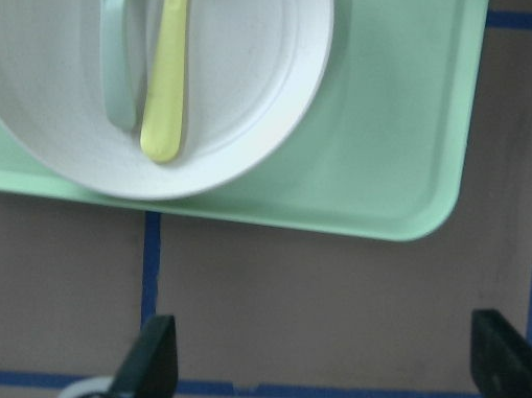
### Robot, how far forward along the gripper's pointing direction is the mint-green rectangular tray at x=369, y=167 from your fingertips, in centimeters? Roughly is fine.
Approx. 14 cm.

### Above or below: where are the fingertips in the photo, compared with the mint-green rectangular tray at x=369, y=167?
In the photo, the fingertips are below the mint-green rectangular tray at x=369, y=167.

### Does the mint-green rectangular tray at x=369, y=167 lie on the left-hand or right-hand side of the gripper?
For the mint-green rectangular tray at x=369, y=167, it's right.

